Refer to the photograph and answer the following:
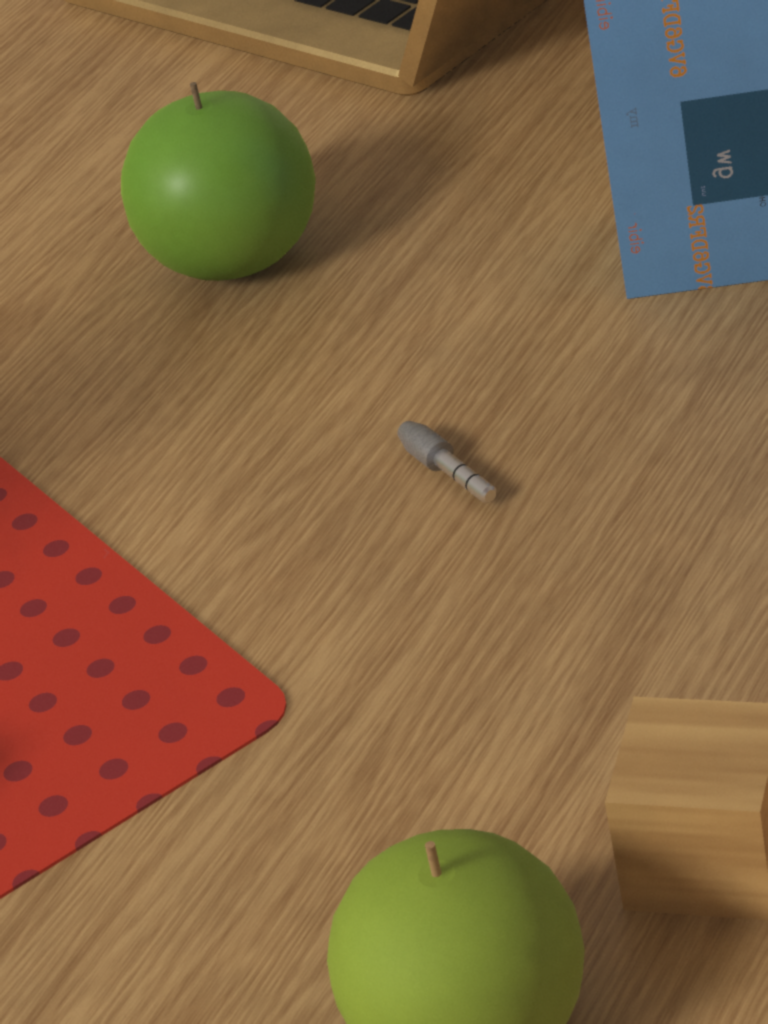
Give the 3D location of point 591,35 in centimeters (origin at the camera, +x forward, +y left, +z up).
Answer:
(88.9, -6.9, 15.8)

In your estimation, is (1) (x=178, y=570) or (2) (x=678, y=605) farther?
(1) (x=178, y=570)

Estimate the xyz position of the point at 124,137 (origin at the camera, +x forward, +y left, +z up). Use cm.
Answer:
(111.4, 10.8, 15.6)

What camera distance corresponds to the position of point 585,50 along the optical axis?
3.619 feet

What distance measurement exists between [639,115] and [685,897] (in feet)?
1.004

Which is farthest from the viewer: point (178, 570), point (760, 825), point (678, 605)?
point (178, 570)

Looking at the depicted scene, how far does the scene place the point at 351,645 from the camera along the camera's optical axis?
0.831 m

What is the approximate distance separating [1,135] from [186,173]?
194mm

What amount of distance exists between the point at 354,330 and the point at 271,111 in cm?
9.0

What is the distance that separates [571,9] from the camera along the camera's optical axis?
3.718 feet

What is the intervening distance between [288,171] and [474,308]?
85 millimetres

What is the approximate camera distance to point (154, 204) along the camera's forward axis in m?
0.975

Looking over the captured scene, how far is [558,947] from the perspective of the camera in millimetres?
661

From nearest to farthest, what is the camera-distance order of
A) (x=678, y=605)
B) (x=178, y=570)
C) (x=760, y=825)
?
(x=760, y=825) < (x=678, y=605) < (x=178, y=570)

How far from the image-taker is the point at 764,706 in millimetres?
717

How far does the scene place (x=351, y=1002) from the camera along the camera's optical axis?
665 millimetres

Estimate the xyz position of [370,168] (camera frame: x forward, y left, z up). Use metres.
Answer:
(1.058, 0.005, 0.136)

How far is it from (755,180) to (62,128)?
33.9 centimetres

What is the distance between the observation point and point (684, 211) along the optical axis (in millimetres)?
931

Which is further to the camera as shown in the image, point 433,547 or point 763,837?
point 433,547

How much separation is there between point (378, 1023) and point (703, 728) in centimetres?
12.4

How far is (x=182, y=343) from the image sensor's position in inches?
38.70
